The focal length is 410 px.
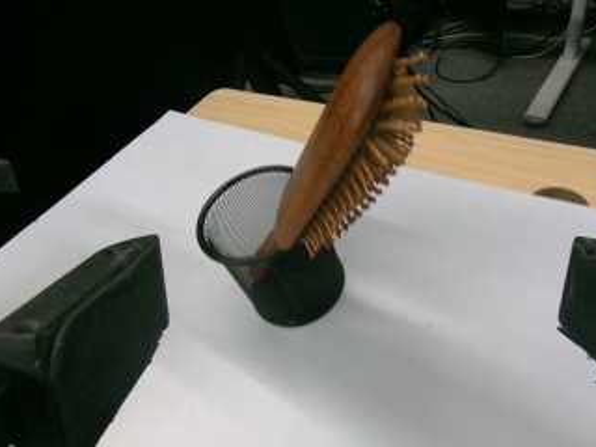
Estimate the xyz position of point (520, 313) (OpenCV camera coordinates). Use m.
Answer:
(0.157, 0.064, 0.274)

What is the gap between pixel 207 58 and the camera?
160.3 centimetres

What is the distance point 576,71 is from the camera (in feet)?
4.48

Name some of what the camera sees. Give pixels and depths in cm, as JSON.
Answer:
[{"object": "cup", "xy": [276, 257], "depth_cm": 25.5}]

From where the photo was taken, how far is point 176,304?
0.38 meters

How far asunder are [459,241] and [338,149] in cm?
20.8

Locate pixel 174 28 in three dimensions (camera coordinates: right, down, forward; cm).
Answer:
(-43.1, -68.1, 143.9)

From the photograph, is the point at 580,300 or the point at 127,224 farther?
the point at 127,224

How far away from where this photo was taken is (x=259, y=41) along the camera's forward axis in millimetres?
1523

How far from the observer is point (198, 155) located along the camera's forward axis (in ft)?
1.75

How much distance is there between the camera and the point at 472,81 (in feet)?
4.96

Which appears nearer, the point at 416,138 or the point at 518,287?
the point at 518,287

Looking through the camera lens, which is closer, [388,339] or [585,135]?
[388,339]

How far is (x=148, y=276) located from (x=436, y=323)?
9.96 inches

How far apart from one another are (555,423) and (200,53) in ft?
5.35

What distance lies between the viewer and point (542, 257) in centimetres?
29.4

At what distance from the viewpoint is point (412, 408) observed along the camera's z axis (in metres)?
0.26

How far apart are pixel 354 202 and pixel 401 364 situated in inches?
6.00
